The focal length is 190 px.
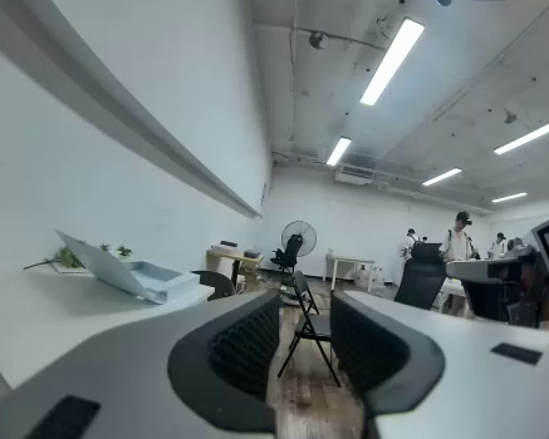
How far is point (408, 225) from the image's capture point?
4.753 m

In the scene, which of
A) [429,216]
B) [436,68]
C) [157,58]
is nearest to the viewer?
[157,58]

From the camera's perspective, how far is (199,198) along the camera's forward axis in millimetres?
1828

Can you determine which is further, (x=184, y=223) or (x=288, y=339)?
(x=288, y=339)

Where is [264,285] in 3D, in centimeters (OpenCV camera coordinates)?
(-21.8, 132.5, 377.5)

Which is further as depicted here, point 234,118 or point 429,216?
point 429,216

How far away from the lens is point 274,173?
5301 mm

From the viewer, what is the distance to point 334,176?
511.9 centimetres

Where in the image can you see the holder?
(121,271)

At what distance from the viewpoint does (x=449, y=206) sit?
4.675 meters

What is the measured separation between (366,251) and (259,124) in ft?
13.609

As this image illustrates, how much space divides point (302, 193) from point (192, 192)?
12.488ft

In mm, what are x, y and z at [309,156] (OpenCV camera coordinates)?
(904, -1675, 4757)

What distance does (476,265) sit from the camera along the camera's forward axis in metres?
0.163

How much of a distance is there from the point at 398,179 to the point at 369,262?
2.663m

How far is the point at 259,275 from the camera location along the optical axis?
13.577ft

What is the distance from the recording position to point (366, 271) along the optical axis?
4.538 meters

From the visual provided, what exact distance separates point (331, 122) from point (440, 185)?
441.0 cm
